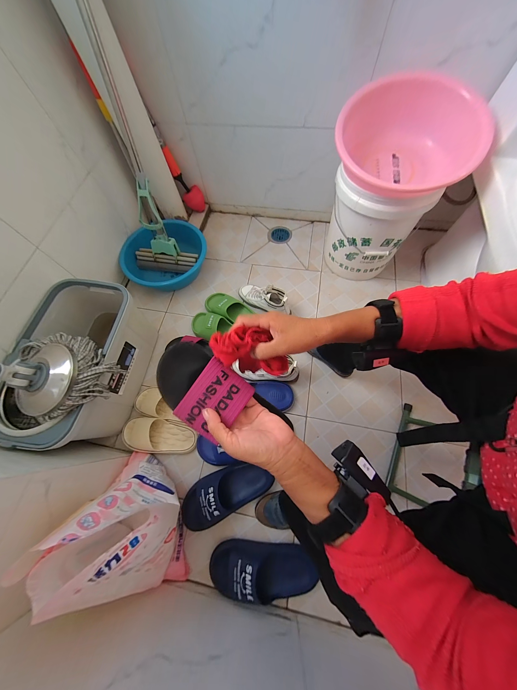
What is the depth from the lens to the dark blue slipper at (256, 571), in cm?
55.3
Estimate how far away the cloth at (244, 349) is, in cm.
30.2
